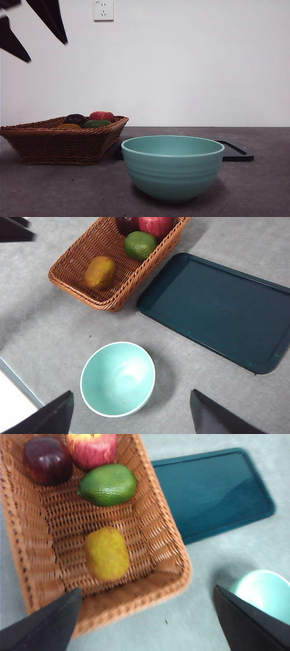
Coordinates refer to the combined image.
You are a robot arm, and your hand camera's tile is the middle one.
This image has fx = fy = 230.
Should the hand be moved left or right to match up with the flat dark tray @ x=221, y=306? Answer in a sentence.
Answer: It's right for the flat dark tray @ x=221, y=306.
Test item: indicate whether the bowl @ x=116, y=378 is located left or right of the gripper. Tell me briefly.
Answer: Going by the photo, left.
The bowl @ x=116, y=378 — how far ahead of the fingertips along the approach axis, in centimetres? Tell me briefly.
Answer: Something like 25.3 centimeters.
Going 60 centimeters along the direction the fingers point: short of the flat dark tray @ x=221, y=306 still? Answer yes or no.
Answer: no
